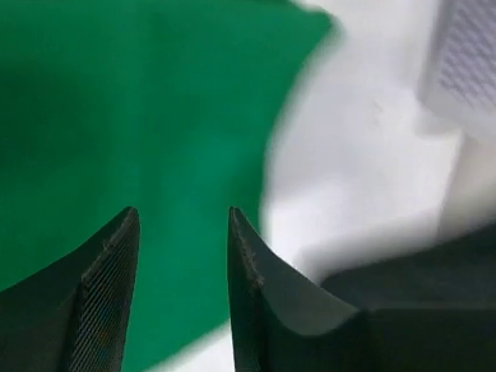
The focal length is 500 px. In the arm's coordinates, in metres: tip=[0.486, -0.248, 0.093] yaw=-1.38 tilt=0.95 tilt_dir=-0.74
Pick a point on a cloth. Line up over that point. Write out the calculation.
Cloth: at (40, 47)
Where the gripper would land: (58, 162)
Error right in the image ≈ -0.006 m
Error up in the image ≈ 0.044 m
Image right, in the arm's axes = (cos(yaw), sin(yaw)) = (cos(-1.38), sin(-1.38)) = (0.190, -0.982)
Image up, in the arm's axes = (-sin(yaw), cos(yaw)) = (0.982, 0.190)
Move = error right × image right + error up × image up = -0.006 × (0.190, -0.982) + 0.044 × (0.982, 0.190) = (0.042, 0.014) m
New position = tip + move = (0.486, -0.248) + (0.042, 0.014) = (0.528, -0.234) m
Length of the move = √(0.042² + 0.014²) = 0.044 m
Already lined up (within 0.02 m)? 0.044 ≥ 0.02, so no
